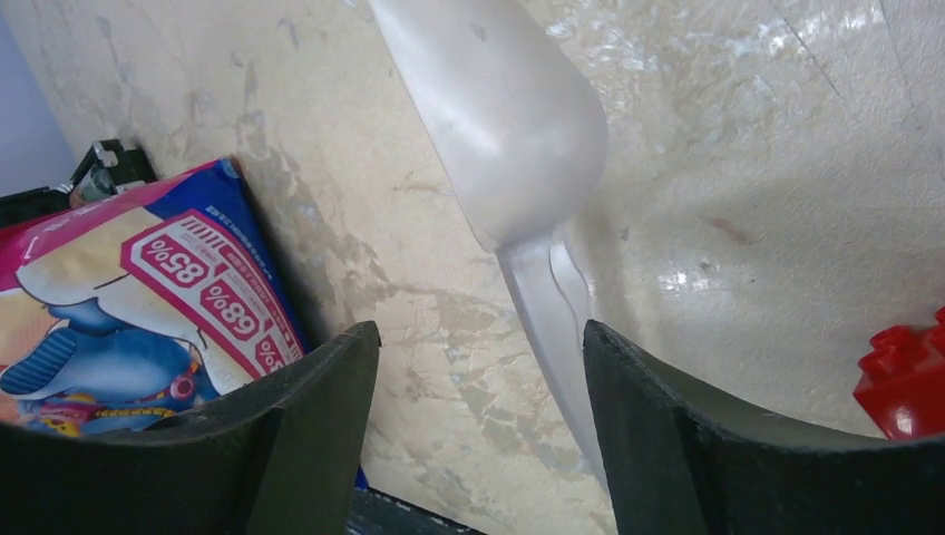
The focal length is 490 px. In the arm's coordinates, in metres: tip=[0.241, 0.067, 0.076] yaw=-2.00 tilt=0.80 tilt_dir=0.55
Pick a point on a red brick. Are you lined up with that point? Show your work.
Red brick: at (908, 379)
Spot straight below the gripper: (587, 288)
Gap right in the image ≈ 0.098 m
Gap up in the image ≈ 0.017 m (measured in the arm's xy plane; from this camera angle, the point appears below the landing spot)
Image right, in the arm's axes = (cos(yaw), sin(yaw)) = (cos(-2.00), sin(-2.00)) = (-0.416, -0.909)
Image up, in the arm's axes = (-sin(yaw), cos(yaw)) = (0.909, -0.416)
Move = gap right * image right + gap up * image up = 0.098 * (-0.416, -0.909) + 0.017 * (0.909, -0.416) = (-0.025, -0.096) m
New position = tip + move = (0.241, 0.067) + (-0.025, -0.096) = (0.216, -0.029) m
Distance to move = sqrt((-0.025)^2 + (-0.096)^2) = 0.099 m
Lined up (within 0.02 m)? 0.099 >= 0.02, so no
